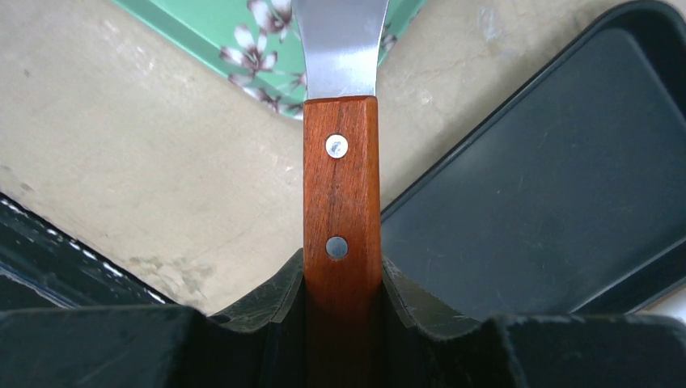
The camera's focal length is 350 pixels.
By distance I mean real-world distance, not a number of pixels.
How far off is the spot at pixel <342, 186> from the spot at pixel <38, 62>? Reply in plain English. From the spot at pixel <38, 62> to the spot at pixel <342, 186> it is 280 mm.
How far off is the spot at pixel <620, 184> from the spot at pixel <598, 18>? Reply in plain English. From the spot at pixel <598, 18> to the spot at pixel <620, 184> it is 141 mm.
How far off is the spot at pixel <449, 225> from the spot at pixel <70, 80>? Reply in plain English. From the spot at pixel <70, 80> to the spot at pixel <449, 225> it is 314 mm.
